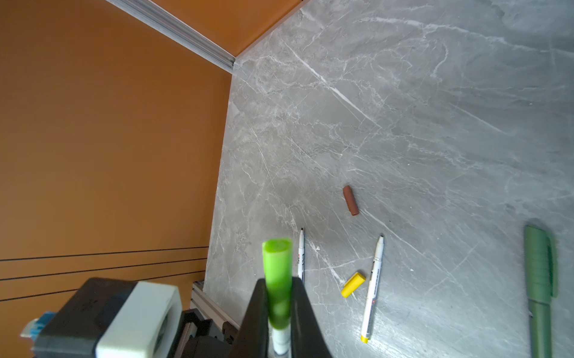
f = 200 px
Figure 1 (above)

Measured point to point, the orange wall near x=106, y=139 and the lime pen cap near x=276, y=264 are 62.8 cm apart.
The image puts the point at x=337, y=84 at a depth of 36.6 cm.
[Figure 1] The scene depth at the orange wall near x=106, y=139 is 49.5 cm.
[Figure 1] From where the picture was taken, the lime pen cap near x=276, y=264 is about 7.9 cm away.
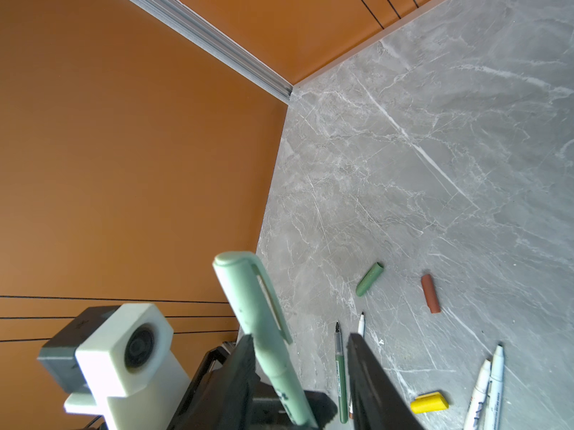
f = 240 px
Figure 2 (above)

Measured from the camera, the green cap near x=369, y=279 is 35.5 cm away.
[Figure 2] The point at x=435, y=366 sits 27.4 cm from the camera.
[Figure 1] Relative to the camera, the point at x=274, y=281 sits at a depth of 8.1 cm.
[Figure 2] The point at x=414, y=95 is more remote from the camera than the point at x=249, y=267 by 28.0 cm.
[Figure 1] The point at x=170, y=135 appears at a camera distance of 59.8 cm.
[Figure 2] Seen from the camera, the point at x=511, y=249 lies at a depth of 23.9 cm.
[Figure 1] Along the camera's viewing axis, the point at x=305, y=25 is 45.2 cm out.
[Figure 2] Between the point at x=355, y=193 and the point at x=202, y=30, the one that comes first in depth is the point at x=355, y=193.
